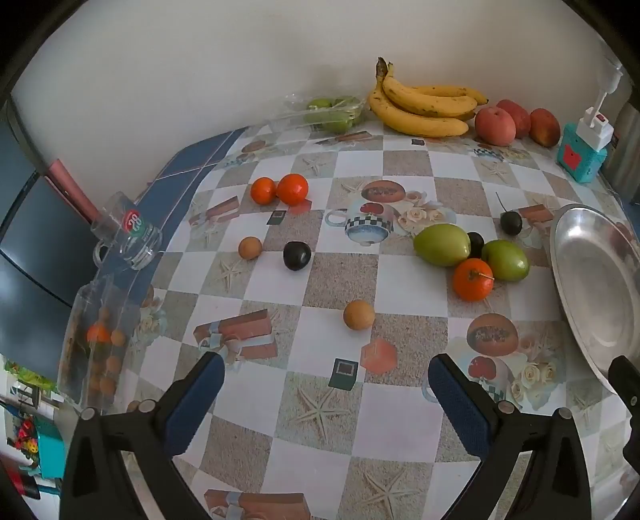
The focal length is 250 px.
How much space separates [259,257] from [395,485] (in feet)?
0.851

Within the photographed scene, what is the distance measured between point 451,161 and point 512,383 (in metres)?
0.282

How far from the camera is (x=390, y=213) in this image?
0.258m

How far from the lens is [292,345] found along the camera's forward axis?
0.690ft

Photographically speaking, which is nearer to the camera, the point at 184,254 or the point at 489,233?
the point at 489,233

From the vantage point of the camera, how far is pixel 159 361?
0.761 ft

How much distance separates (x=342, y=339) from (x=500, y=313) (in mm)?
147

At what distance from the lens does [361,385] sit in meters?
0.181

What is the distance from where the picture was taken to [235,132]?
49.4 cm

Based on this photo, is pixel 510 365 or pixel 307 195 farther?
pixel 307 195

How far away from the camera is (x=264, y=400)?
191 mm

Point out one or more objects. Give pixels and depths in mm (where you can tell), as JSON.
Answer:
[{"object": "dark plum", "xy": [297, 256], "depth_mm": 235}, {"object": "glass mug", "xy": [128, 234]}]

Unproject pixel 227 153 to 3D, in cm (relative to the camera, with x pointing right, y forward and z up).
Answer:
(-20.2, 43.2, 26.6)

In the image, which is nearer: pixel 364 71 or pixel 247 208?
pixel 247 208

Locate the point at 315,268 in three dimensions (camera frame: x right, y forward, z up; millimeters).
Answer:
(-9, 245, 13)

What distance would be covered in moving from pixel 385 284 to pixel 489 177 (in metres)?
0.219

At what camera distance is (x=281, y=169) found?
34.1cm

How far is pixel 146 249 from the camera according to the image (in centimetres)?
31.5
